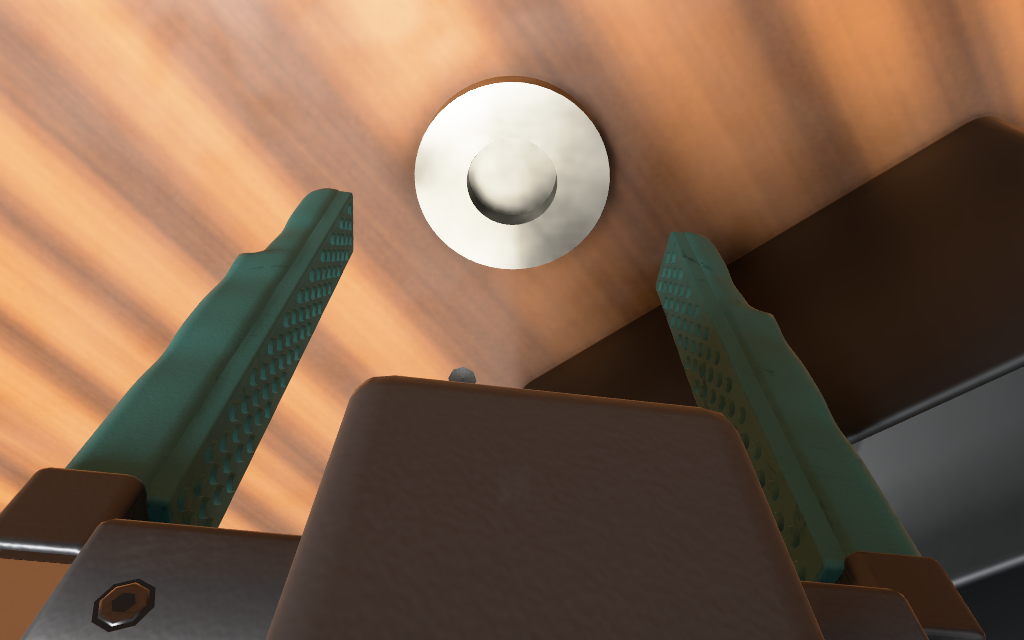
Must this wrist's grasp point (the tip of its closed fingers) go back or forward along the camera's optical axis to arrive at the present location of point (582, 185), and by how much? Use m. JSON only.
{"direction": "forward", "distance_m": 0.031}

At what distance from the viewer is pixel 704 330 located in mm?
131

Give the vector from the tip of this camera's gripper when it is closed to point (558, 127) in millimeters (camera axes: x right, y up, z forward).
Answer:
(14, 36, 21)

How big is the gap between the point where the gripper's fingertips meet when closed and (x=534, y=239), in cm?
4.2

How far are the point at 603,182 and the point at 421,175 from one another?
5.6cm

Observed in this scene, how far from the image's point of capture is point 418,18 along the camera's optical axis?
18.1cm

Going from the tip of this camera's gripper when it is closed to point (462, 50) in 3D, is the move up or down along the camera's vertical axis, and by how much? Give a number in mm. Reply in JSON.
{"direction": "up", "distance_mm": 57}

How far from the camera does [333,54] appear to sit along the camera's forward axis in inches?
7.32

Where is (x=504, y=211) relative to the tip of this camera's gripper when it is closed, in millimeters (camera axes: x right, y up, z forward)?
(-2, 15, 44)

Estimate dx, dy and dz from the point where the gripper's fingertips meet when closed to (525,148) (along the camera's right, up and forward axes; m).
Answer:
(0.005, 0.033, 0.033)

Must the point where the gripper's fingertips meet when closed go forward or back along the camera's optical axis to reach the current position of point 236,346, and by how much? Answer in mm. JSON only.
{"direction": "back", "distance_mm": 65}

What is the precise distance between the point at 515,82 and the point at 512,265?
0.192 ft

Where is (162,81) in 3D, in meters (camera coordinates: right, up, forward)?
(-0.104, 0.071, 0.191)

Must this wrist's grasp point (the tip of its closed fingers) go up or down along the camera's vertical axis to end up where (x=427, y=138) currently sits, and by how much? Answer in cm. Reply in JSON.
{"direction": "up", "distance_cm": 3.3}

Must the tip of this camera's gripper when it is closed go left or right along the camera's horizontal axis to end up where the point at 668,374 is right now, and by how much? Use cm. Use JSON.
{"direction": "right", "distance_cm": 4.9}

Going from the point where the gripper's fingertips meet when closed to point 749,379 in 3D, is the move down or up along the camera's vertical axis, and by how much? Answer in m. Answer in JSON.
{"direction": "down", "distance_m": 0.031}

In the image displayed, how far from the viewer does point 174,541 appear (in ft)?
0.20

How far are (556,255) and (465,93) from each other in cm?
5.9

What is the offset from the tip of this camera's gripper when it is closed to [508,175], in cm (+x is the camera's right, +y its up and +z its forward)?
(-0.1, 2.5, 3.8)

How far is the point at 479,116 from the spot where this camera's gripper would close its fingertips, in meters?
0.04
